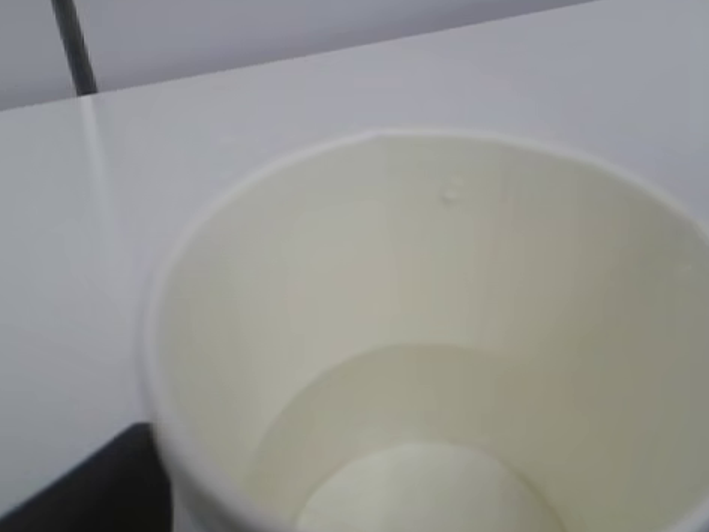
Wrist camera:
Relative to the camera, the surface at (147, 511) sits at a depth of 11 centimetres.
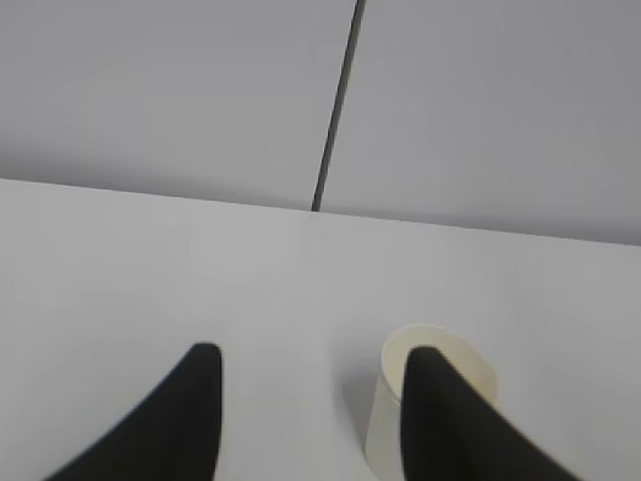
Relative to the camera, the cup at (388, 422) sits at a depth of 35 centimetres.
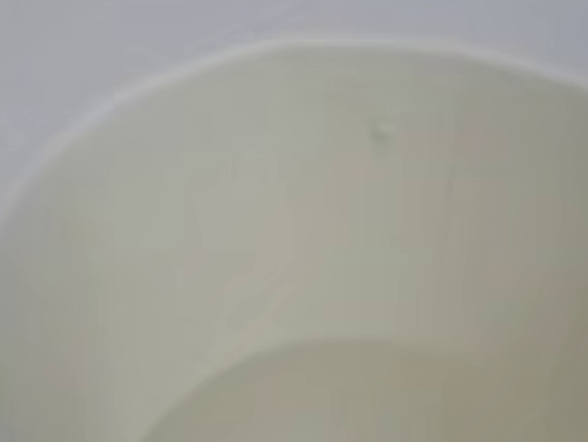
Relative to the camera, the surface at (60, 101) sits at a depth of 25 centimetres.
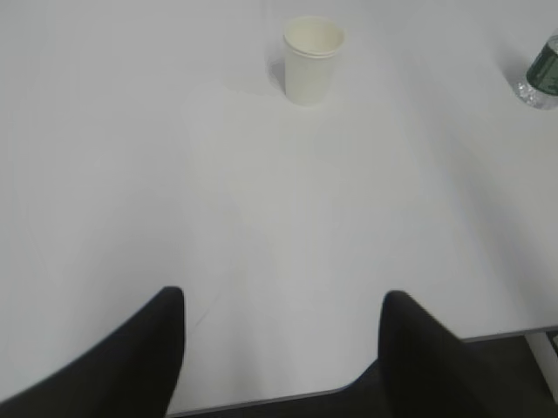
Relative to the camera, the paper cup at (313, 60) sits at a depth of 48 centimetres.
